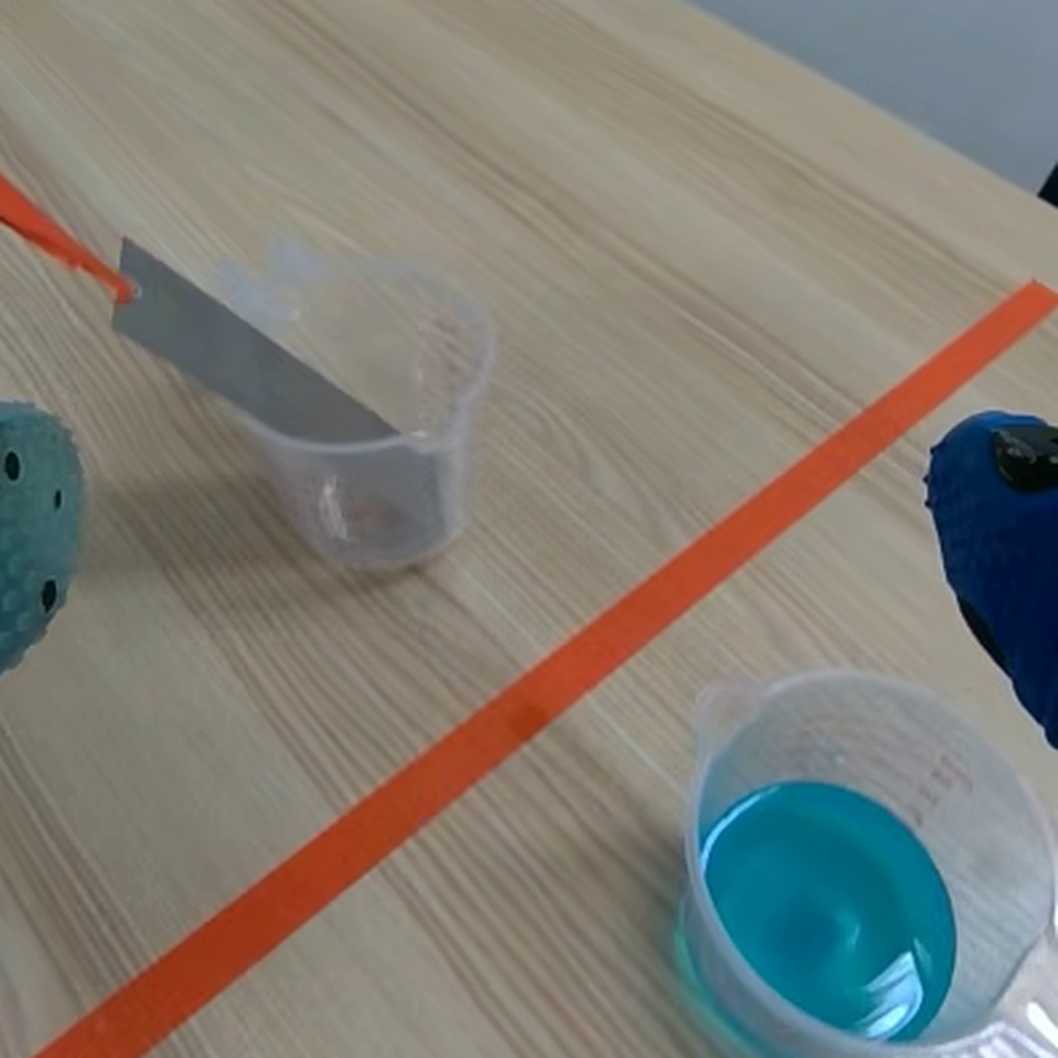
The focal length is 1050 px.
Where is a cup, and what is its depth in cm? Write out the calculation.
Pixel: (379, 326)
Edges: (325, 559), (365, 261)
Apparent span = √((365 - 325)² + (559 - 261)²) = 301 px
True span ≈ 11.0 cm
Depth = focal length × true span / apparent span = 1050 × 11.0 / 301 = 38.4 cm
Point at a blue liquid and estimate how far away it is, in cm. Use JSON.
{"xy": [830, 896], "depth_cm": 31.7}
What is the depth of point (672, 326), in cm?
49.4
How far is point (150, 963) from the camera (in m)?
0.306
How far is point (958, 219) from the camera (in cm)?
55.9
